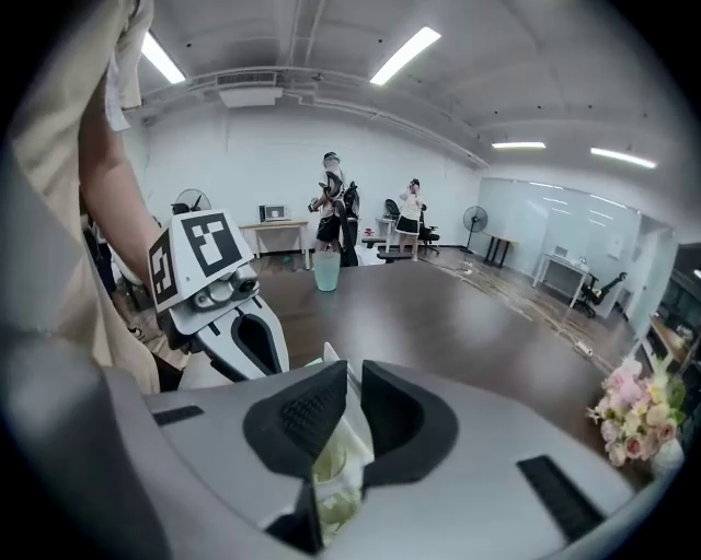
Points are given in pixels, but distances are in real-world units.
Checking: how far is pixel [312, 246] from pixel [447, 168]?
4.19 meters
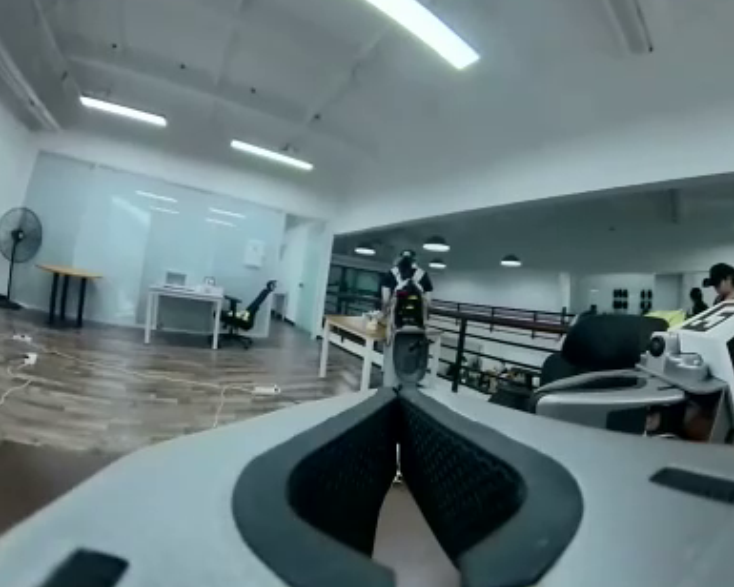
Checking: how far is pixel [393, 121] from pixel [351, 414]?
4.36 meters
